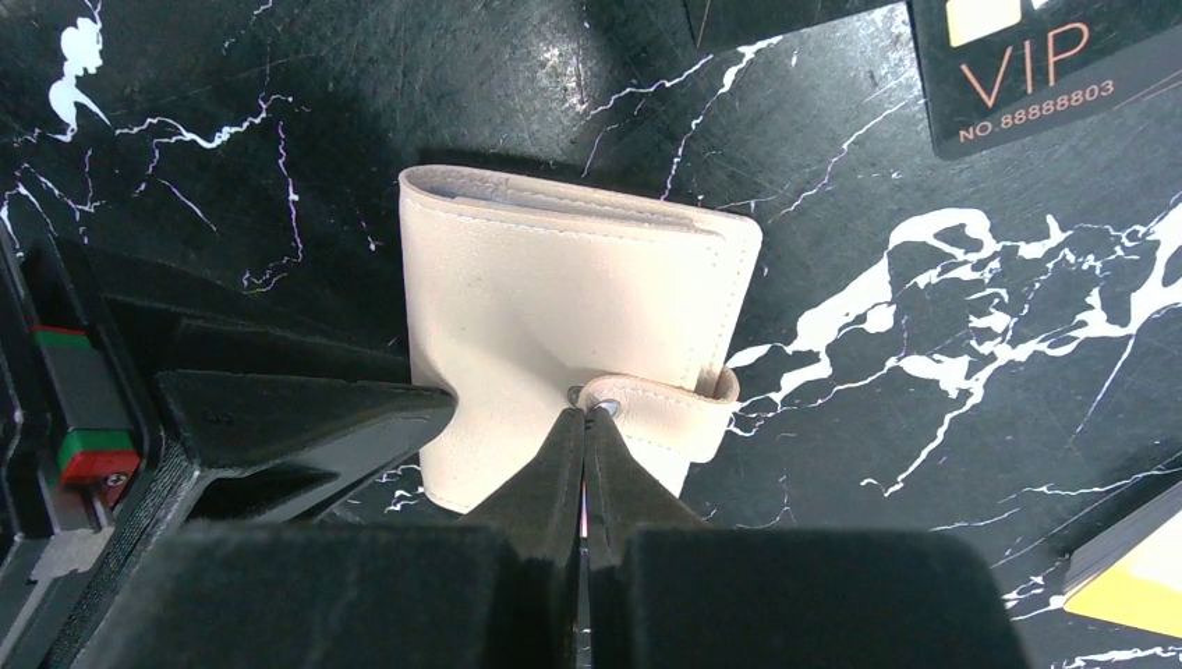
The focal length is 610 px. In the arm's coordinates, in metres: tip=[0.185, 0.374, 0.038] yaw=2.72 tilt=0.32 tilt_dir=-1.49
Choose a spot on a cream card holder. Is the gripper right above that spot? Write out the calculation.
Cream card holder: pixel (576, 285)
Spot straight below the gripper: (596, 367)
Gap right in the image ≈ -0.002 m
Gap up in the image ≈ 0.034 m
Image right, in the arm's axes = (cos(yaw), sin(yaw)) = (cos(2.72), sin(2.72)) = (-0.912, 0.409)
Image up, in the arm's axes = (-sin(yaw), cos(yaw)) = (-0.409, -0.912)
Move = gap right × image right + gap up × image up = -0.002 × (-0.912, 0.409) + 0.034 × (-0.409, -0.912) = (-0.012, -0.032) m
Goal = tip + move = (0.185, 0.374) + (-0.012, -0.032) = (0.173, 0.342) m
Length of the move = √((-0.012)² + (-0.032)²) = 0.034 m
Lined up (within 0.02 m)? 0.034 ≥ 0.02, so no
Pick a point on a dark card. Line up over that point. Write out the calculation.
Dark card: pixel (1032, 63)
Spot straight below the gripper: (596, 367)
Gap right in the image ≈ 0.081 m
Gap up in the image ≈ 0.080 m
Image right, in the arm's axes = (cos(yaw), sin(yaw)) = (cos(2.72), sin(2.72)) = (-0.912, 0.409)
Image up, in the arm's axes = (-sin(yaw), cos(yaw)) = (-0.409, -0.912)
Move = gap right × image right + gap up × image up = 0.081 × (-0.912, 0.409) + 0.080 × (-0.409, -0.912) = (-0.107, -0.040) m
Goal = tip + move = (0.185, 0.374) + (-0.107, -0.040) = (0.078, 0.334) m
Length of the move = √((-0.107)² + (-0.040)²) = 0.114 m
Lined up to begin with (within 0.02 m)? 0.114 ≥ 0.02, so no
